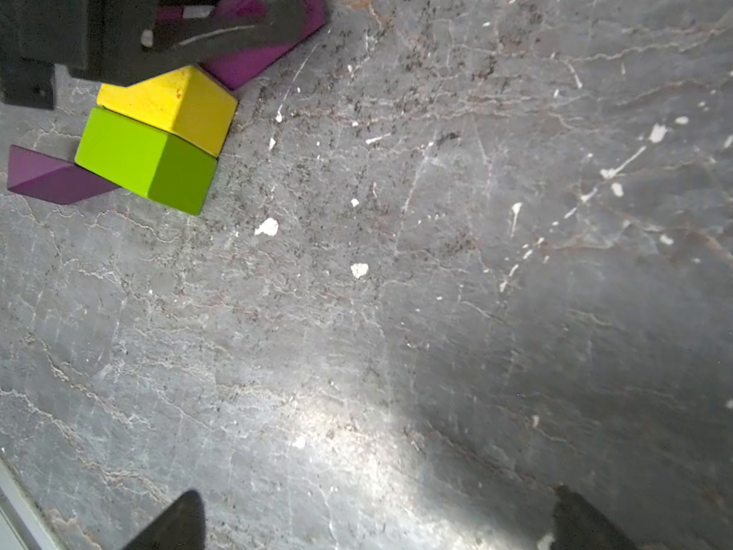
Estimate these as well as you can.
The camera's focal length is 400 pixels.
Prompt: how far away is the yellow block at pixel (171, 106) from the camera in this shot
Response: 18.1 centimeters

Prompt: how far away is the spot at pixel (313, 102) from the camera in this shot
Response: 18.8 centimeters

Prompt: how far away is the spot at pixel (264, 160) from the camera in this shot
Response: 19.5 centimeters

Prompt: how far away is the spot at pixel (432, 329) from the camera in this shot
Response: 15.1 centimeters

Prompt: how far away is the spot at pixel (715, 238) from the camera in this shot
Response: 11.8 centimeters

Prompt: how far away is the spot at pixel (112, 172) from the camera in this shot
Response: 19.2 centimeters

